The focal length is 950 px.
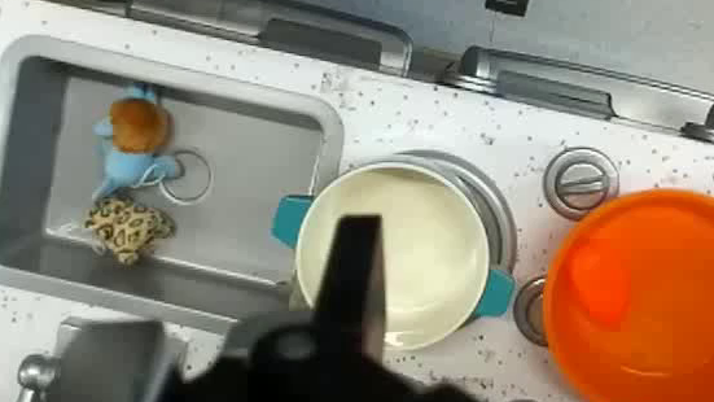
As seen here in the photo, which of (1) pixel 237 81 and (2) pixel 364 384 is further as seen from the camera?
(1) pixel 237 81

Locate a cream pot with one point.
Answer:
(395,252)

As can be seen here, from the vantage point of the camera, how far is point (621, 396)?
2.173ft

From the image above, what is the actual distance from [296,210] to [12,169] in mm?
246

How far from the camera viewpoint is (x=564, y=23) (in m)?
1.20

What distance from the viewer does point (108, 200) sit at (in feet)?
2.55

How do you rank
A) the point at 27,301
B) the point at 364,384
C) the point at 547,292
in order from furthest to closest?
the point at 27,301
the point at 547,292
the point at 364,384

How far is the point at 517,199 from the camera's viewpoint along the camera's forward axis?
681mm

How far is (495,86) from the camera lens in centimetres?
68.8

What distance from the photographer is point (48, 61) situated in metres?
0.74

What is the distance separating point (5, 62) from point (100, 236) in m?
0.15

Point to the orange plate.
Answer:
(695, 331)

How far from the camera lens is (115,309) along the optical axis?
74.1 cm

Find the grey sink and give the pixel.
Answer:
[246, 156]

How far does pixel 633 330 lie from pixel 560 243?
0.263 ft

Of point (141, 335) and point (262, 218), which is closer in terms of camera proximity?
point (141, 335)

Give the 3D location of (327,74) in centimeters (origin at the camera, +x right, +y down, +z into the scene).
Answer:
(-2.0, -9.0, 68.2)

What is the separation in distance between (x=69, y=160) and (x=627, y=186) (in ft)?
1.44

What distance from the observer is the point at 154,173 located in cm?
76.6

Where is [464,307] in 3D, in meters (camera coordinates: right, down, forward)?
(0.074, 0.072, 0.648)
